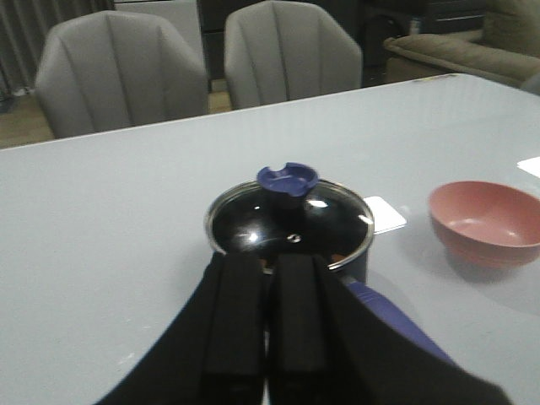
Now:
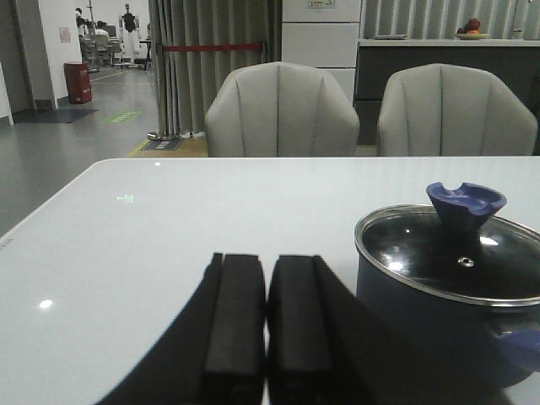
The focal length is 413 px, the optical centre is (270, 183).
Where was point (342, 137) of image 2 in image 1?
[193, 86]
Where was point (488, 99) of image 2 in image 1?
[318, 33]
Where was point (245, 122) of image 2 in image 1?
[82, 85]
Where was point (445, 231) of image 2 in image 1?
[278, 209]
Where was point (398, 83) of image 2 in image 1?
[236, 24]
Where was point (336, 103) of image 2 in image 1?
[179, 52]
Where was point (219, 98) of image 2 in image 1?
[46, 60]
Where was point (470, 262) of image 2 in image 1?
[298, 238]
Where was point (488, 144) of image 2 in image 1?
[325, 75]
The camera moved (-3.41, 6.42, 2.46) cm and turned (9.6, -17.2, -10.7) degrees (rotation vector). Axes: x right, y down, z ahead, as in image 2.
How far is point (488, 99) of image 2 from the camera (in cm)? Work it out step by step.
Same point in image 1: (318, 33)
Lens distortion: small
With the camera's turn undone = (318, 33) rotated by (-9.6, 17.2, 10.7) degrees = (469, 121)
Disparity in y = 121 - 99 = 22 px
Pixels from centre = 121 - 183 = -62 px
Depth = (focal length * move down - pixels from centre * move ahead) / disparity = (413 * 6.42 - (-62) * 2.46) / 22 = (2651.46 - (-152.52)) / 22 = 2803.98 / 22 = 127.5 cm
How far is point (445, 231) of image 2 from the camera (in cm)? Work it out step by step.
Same point in image 1: (278, 209)
Lens distortion: small
With the camera's turn undone = (278, 209) rotated by (-9.6, 17.2, 10.7) degrees = (396, 297)
Disparity in y = 297 - 231 = 66 px
Pixels from centre = 297 - 183 = 114 px
Depth = (focal length * move down - pixels from centre * move ahead) / disparity = (413 * 6.42 - 114 * 2.46) / 66 = (2651.46 - 280.44) / 66 = 2371.02 / 66 = 35.9 cm
